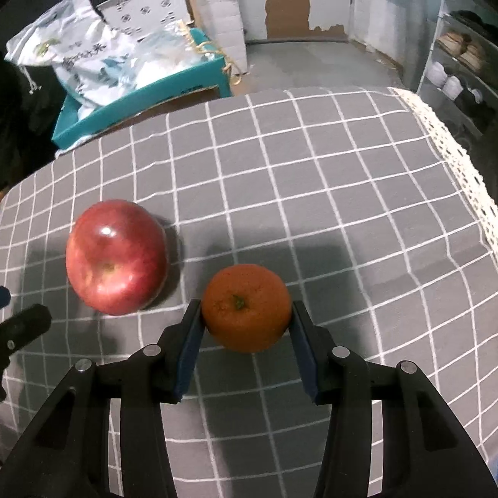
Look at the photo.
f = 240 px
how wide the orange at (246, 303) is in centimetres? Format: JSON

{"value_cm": 4.0}

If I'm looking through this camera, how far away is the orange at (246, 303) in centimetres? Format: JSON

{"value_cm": 9.6}

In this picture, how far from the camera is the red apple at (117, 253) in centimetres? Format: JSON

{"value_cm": 11.8}

